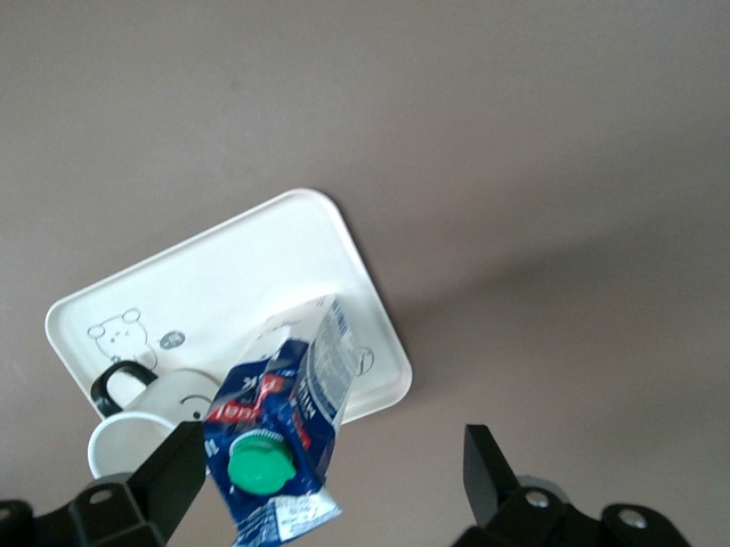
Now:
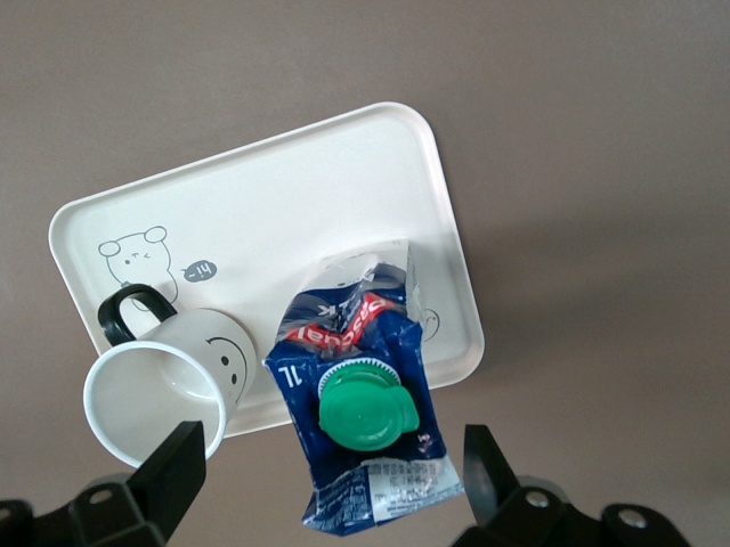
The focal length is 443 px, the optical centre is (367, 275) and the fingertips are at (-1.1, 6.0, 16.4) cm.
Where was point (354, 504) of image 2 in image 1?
[268, 529]
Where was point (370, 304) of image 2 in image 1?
[264, 386]
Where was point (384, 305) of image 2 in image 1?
[271, 388]
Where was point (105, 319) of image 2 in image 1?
[96, 396]
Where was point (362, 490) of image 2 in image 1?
[272, 519]
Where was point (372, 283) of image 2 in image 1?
[275, 362]
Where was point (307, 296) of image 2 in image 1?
[236, 371]
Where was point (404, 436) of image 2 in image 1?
[287, 482]
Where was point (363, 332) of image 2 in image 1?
[260, 408]
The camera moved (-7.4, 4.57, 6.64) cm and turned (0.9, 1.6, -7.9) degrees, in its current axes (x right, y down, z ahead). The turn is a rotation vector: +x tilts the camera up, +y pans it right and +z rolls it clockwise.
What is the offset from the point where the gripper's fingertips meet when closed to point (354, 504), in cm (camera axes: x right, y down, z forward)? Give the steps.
In image 1: (268, 529)
Lens distortion: small
Without the rotation = (268, 529) rotated by (-0.9, -1.6, 7.9) degrees = (219, 523)
Shift in x = 219 - 354 = -135 px
Pixels from centre = 219 - 367 = -148 px
Depth = (focal length * move right - pixels from centre * move ahead) / shift = (443 * (-7.4) - (-148) * 6.64) / (-135) = (-3278.2 - (-982.72)) / (-135) = -2295.48 / (-135) = 17.0 cm
Right of the camera = (x - centre x) * depth / focal length = (354 - 367) * 17.0 / 443 = -0.5 cm
Down from the camera = (y - centre y) * depth / focal length = (504 - 275) * 17.0 / 443 = 8.8 cm
Offset = (right, down, depth) - fingertips = (-0.5, 8.8, 17.0) - (-1.1, 6.0, 16.4) = (0.6, 2.8, 0.6) cm
Between the fingers? no
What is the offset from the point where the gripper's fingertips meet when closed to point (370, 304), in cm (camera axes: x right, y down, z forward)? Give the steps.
In image 1: (264, 386)
Lens distortion: small
Without the rotation = (264, 386) rotated by (-0.9, -1.6, 7.9) degrees = (236, 378)
Shift in x = 236 - 370 = -134 px
Pixels from centre = 236 - 367 = -131 px
Depth = (focal length * move right - pixels from centre * move ahead) / shift = (443 * (-7.4) - (-131) * 6.64) / (-134) = (-3278.2 - (-869.84)) / (-134) = -2408.36 / (-134) = 18.0 cm
Right of the camera = (x - centre x) * depth / focal length = (370 - 367) * 18.0 / 443 = 0.1 cm
Down from the camera = (y - centre y) * depth / focal length = (304 - 275) * 18.0 / 443 = 1.2 cm
Offset = (right, down, depth) - fingertips = (0.1, 1.2, 18.0) - (-1.1, 6.0, 16.4) = (1.2, -4.8, 1.6) cm
Between the fingers? no
